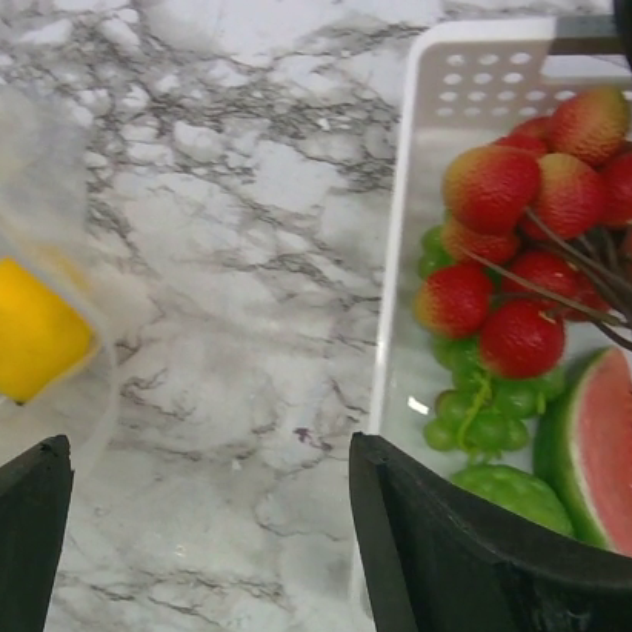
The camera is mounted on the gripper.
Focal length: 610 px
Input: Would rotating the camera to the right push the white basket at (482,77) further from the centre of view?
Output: no
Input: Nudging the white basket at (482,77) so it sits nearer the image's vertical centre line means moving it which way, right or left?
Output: left
